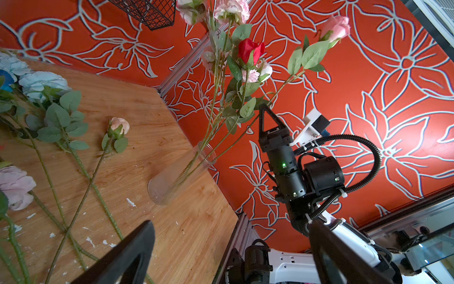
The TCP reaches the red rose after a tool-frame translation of 3.9 centimetres to the right, 9.8 centimetres up and 32.0 centimetres forward.
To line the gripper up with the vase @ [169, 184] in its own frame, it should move 16.1 centimetres to the left and 21.0 centimetres down.
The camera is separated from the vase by 42.7 centimetres.
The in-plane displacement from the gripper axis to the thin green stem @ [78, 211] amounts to 28.3 centimetres to the left and 16.3 centimetres down.
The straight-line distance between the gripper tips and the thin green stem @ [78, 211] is 35.9 centimetres.
